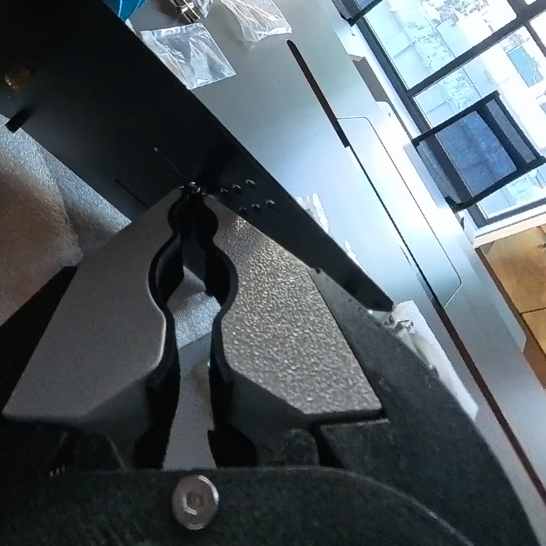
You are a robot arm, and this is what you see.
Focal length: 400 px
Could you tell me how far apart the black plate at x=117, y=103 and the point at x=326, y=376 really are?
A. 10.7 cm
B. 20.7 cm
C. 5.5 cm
A
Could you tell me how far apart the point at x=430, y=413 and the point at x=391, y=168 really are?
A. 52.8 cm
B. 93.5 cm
A
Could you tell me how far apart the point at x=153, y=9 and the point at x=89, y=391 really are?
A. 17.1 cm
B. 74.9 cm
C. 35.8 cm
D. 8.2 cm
C
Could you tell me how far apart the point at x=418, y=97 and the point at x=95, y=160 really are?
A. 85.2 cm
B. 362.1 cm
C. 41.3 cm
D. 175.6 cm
B
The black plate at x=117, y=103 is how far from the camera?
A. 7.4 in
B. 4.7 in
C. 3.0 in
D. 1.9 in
B
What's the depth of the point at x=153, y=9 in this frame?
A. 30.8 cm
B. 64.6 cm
A
